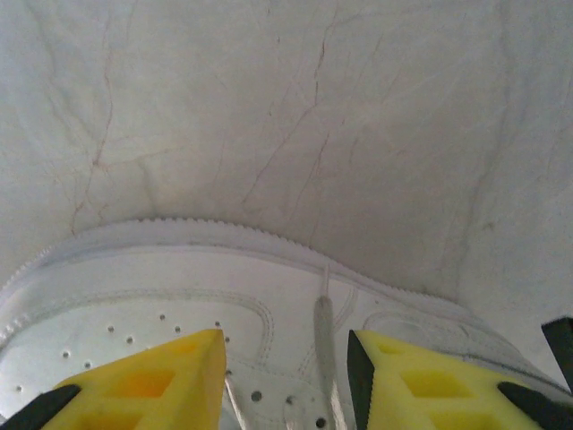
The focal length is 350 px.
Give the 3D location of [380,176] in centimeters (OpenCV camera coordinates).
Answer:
(5.4, -2.2, 19.1)

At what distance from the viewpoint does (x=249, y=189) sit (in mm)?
173

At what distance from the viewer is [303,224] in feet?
0.61

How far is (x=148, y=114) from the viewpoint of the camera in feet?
0.50

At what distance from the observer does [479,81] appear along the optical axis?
7.55 inches

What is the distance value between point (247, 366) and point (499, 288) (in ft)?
0.67

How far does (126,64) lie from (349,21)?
102 millimetres

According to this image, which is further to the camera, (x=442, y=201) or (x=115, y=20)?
(x=442, y=201)

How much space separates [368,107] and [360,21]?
4.0 centimetres

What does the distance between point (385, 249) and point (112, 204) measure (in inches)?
5.79

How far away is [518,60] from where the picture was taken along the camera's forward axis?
19.5 cm

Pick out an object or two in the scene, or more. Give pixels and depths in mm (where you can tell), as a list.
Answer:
- table (313, 107): 171 mm
- flat white lace (321, 325)

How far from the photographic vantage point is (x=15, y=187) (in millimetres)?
145

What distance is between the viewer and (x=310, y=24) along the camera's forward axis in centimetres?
15.9

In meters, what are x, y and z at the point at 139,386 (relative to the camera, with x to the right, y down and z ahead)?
(-0.030, 0.035, 0.072)

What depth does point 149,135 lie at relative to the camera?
0.15 metres

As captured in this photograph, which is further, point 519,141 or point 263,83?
point 519,141

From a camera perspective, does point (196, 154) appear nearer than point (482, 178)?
Yes
